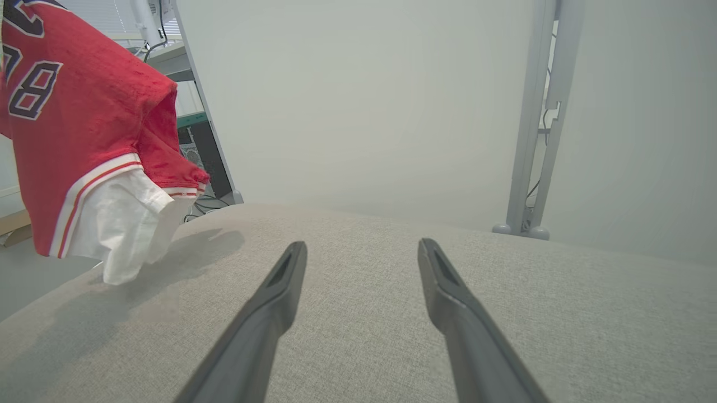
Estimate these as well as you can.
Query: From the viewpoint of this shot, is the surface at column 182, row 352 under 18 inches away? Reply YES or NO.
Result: YES.
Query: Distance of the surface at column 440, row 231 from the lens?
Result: 387 millimeters.
